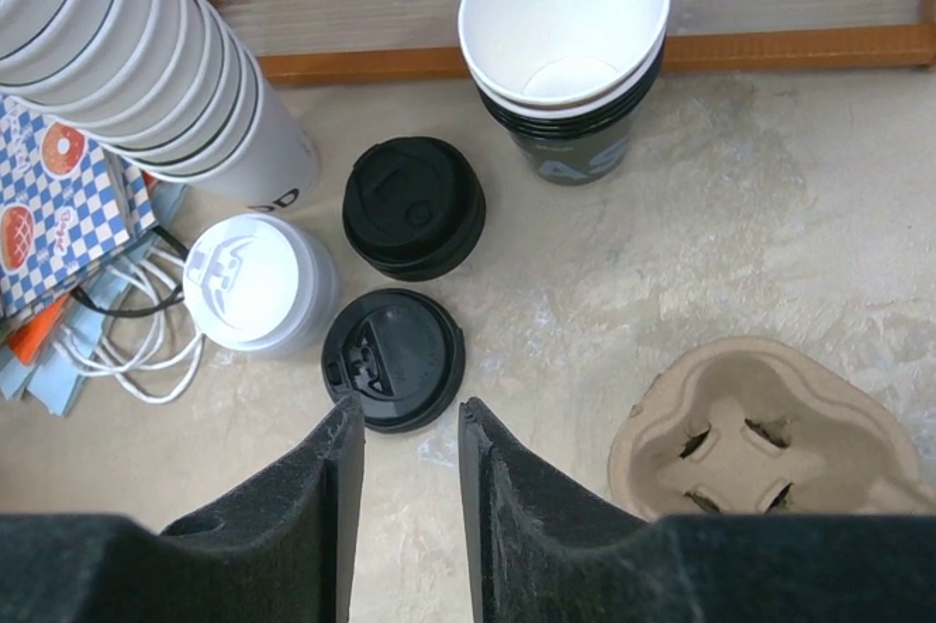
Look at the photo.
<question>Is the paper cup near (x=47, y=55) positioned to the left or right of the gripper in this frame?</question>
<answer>left</answer>
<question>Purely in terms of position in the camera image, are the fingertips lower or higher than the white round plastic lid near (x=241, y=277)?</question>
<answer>lower</answer>
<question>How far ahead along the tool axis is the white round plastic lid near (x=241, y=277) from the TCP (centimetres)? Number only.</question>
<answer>19.2</answer>
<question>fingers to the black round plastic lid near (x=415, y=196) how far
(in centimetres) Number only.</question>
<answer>24.0</answer>
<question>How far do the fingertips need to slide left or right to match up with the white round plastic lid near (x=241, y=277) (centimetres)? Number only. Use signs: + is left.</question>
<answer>+10.8</answer>
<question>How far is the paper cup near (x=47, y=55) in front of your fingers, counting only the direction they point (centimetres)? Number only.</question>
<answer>16.4</answer>
